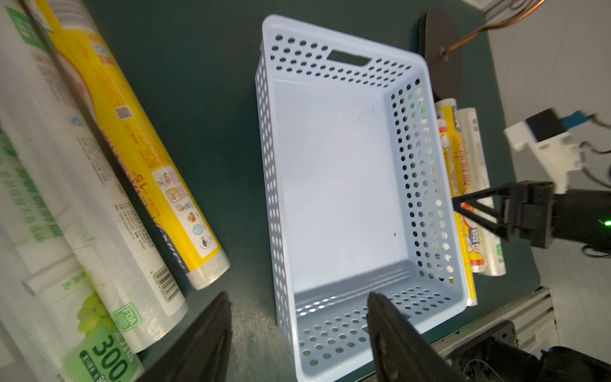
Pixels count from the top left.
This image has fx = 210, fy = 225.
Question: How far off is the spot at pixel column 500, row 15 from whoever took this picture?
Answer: 58.2 cm.

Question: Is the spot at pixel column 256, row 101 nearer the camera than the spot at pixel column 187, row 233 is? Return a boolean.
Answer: False

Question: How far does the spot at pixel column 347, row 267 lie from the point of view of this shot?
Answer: 31.0 cm.

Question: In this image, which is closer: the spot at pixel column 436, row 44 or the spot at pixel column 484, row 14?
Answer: The spot at pixel column 436, row 44.

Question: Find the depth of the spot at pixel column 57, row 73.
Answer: 18.7 cm.

